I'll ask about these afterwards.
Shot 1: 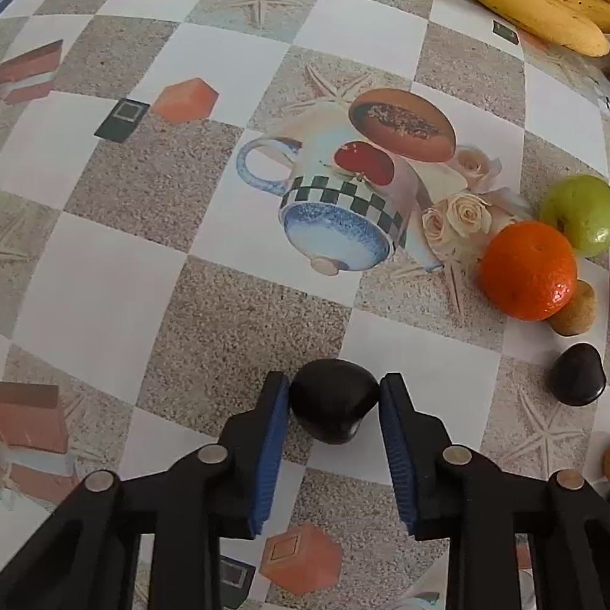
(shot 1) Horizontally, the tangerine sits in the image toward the right.
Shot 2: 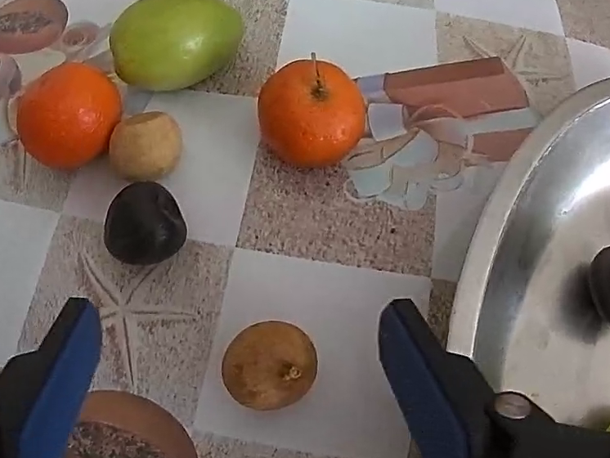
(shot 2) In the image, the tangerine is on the left.
